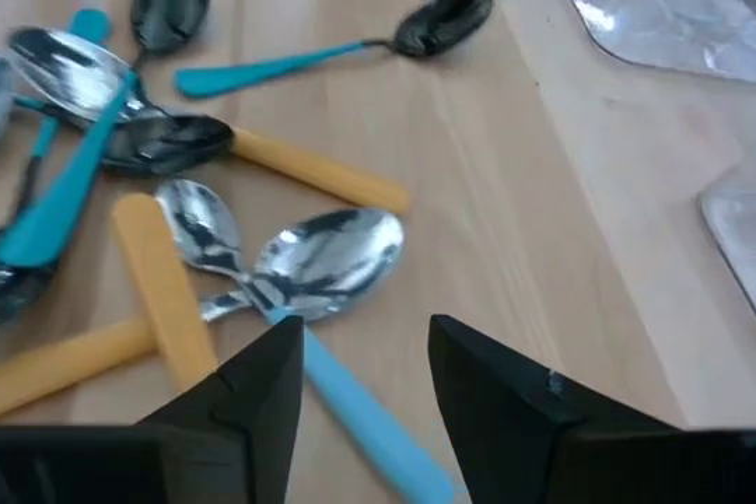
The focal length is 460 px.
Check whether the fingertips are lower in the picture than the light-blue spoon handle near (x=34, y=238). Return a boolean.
True.
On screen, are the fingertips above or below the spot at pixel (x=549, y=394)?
The fingertips appear above the spot at pixel (x=549, y=394) in the picture.
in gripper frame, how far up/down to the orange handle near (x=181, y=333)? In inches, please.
Move 0.9 in down.
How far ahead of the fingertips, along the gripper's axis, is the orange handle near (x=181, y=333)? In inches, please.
Approx. 1.5 in.
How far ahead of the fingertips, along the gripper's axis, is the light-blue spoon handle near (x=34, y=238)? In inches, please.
Approx. 2.3 in.
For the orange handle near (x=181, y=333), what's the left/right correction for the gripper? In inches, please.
Should be 2.3 in left.
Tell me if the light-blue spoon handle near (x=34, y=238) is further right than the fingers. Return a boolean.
False
